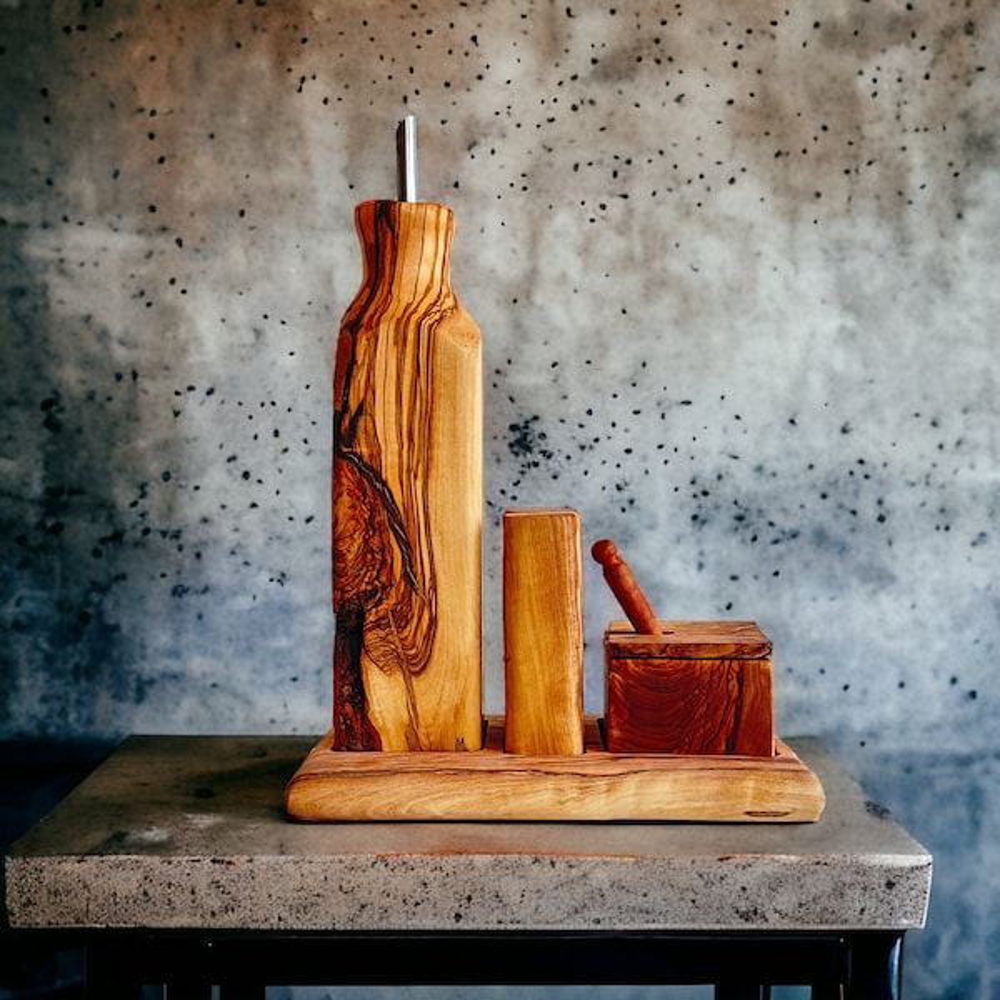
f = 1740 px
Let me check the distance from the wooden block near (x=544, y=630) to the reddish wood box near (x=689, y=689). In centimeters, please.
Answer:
About 7.9 cm.
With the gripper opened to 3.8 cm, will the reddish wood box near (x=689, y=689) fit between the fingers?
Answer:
No
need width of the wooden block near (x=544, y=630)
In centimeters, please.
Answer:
Best guess: 3.9 cm.
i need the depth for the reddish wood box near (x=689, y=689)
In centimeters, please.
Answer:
Roughly 87.4 cm from the viewpoint.
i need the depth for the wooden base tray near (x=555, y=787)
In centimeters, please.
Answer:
Around 85.7 cm.
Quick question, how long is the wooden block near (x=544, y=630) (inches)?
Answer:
I'd put the wooden block near (x=544, y=630) at 4.8 in.
